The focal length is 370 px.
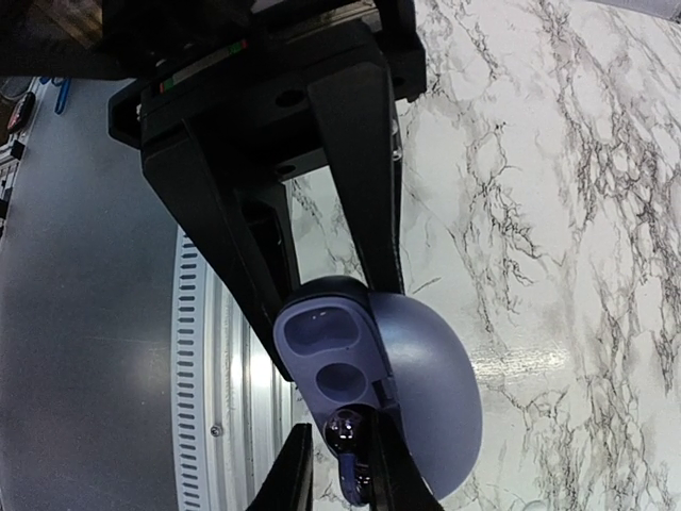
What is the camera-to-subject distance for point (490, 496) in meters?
0.258

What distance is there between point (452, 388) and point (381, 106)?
6.4cm

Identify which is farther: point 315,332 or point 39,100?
point 39,100

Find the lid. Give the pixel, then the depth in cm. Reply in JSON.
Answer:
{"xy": [426, 394], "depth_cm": 6.7}

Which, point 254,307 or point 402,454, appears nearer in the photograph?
point 402,454

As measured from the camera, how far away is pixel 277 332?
0.090m

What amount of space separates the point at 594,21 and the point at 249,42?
1.846ft

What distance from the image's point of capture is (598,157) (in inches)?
12.48

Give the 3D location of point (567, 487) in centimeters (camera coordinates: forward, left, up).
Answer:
(24.5, -22.1, -21.9)

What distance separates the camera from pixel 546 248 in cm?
30.5

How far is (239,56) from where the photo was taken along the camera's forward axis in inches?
3.39

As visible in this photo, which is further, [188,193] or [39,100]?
[39,100]

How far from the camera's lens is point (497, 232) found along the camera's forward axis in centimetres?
31.6

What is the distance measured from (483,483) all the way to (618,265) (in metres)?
0.246

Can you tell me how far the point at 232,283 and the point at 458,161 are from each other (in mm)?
301

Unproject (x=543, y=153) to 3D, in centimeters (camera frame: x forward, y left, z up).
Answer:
(32.8, -21.9, 10.3)

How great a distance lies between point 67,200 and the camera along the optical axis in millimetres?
412

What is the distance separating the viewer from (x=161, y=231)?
372 mm
